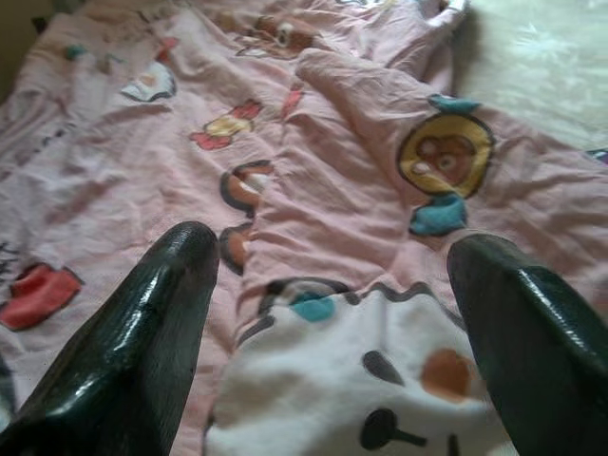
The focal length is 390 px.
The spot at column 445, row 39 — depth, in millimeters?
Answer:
about 577 mm
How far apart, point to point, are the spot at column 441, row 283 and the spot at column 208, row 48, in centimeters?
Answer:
about 63.1 cm
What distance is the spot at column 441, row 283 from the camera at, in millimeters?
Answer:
about 260 mm
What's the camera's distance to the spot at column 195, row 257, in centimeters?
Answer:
about 8.5 cm
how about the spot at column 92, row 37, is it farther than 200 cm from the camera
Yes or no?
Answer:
no
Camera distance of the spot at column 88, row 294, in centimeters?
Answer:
about 32.8 cm
